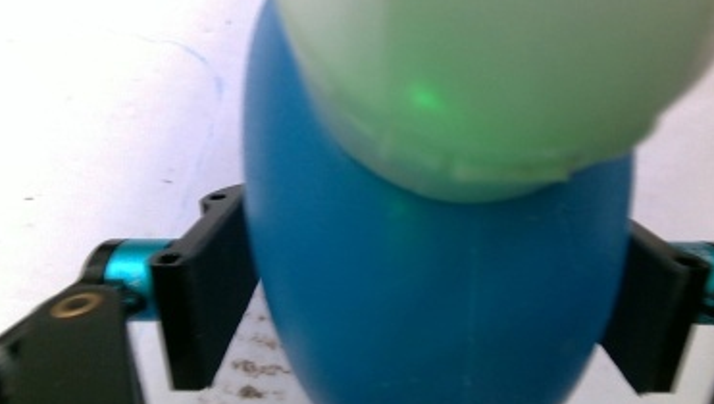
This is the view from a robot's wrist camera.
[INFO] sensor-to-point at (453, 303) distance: 6 centimeters
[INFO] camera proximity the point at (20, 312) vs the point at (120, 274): the point at (120, 274)
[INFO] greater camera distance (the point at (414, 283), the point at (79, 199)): the point at (79, 199)
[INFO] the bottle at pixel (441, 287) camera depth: 6 centimeters
